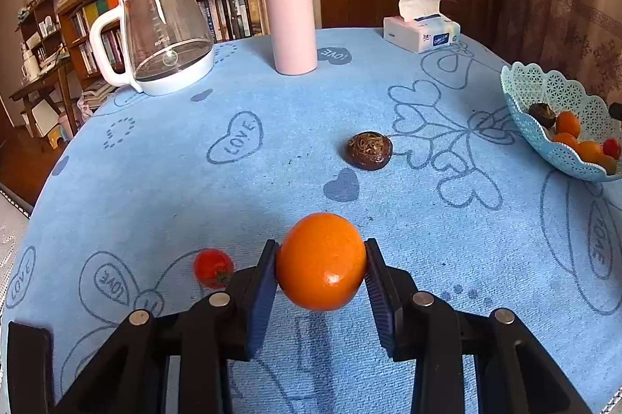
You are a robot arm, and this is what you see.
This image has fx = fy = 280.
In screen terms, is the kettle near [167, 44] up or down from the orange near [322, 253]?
up
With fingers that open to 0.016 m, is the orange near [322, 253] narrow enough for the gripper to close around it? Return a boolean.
false
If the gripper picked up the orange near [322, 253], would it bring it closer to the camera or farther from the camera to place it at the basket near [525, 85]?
farther
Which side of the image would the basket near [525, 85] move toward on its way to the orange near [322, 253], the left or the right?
left
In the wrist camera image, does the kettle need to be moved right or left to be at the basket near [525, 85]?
right
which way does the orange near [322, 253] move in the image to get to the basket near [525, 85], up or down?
up
